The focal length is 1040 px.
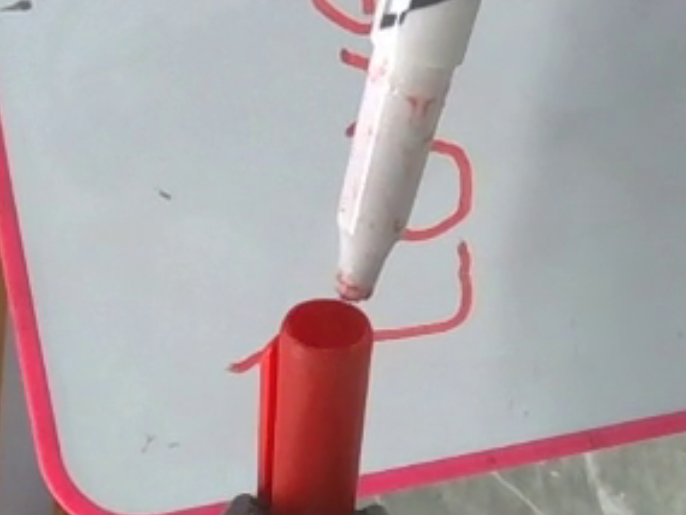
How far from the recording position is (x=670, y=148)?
0.973ft

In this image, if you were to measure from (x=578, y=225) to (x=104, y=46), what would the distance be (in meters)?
0.136

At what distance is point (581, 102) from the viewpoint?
295mm

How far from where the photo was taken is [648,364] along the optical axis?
28.8cm

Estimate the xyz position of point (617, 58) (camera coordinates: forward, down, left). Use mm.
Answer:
(298, -55, -77)

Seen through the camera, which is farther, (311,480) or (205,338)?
(205,338)

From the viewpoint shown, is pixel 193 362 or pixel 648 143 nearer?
pixel 193 362

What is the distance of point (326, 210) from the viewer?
28.4 centimetres

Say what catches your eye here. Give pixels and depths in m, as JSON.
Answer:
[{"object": "red cap", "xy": [321, 439], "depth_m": 0.122}]

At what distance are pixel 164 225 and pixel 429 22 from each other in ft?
0.600

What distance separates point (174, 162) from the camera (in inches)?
11.06

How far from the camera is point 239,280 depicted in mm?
279

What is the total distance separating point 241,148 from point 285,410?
0.169 meters

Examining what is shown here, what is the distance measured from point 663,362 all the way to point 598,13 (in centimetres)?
9.9

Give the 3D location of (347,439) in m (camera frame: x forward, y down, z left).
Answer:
(0.124, 0.022, -0.001)

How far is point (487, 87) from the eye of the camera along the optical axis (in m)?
0.293

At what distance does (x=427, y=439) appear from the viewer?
278 mm

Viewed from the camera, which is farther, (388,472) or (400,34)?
(388,472)
